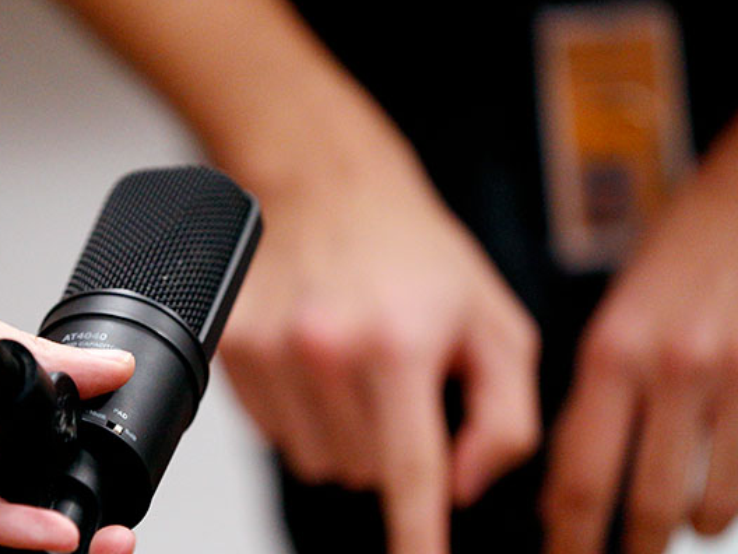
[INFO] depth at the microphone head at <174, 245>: 59 cm
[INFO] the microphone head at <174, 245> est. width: 6 cm
